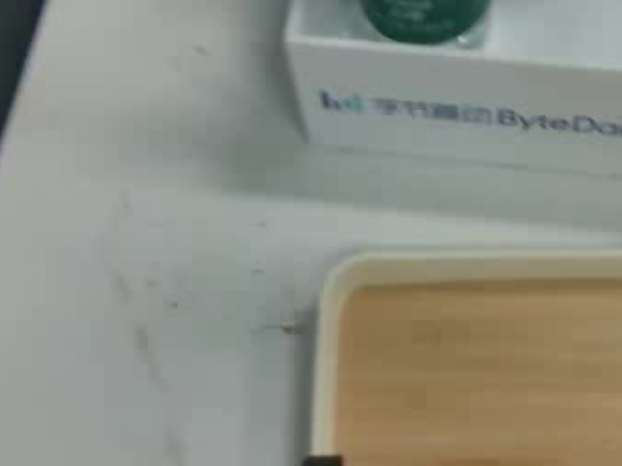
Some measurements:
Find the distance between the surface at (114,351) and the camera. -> 48.5 cm
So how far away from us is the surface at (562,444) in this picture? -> 43.9 cm
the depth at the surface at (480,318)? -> 46.8 cm
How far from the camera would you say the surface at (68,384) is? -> 48.2 cm
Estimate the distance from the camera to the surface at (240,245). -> 50.0 cm
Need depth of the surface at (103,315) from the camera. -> 49.4 cm
